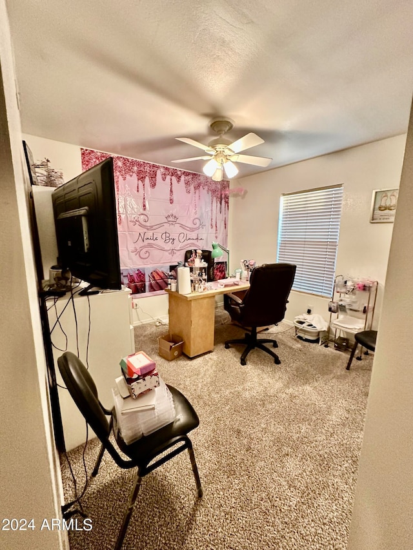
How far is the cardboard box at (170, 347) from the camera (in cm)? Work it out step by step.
Edge pixels: (169, 334), (169, 361)
Actual size ~ 31.6 cm
Apparent size = 361 - 334 = 27 px
Focal length ~ 220 px
Distance = focal length * actual size / apparent size = 220 * 31.6 / 27 = 257.5 cm
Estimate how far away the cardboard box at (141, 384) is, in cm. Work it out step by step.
Edge pixels: (127, 387), (159, 381)
Actual size ~ 15.3 cm
Apparent size = sqrt((159 - 127)**2 + (387 - 381)**2) = 33 px
Distance = focal length * actual size / apparent size = 220 * 15.3 / 33 = 102.0 cm
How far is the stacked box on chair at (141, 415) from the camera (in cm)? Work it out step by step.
Edge pixels: (115, 417), (174, 406)
Actual size ~ 28.4 cm
Apparent size = sqrt((174 - 115)**2 + (417 - 406)**2) = 60 px
Distance = focal length * actual size / apparent size = 220 * 28.4 / 60 = 104.1 cm
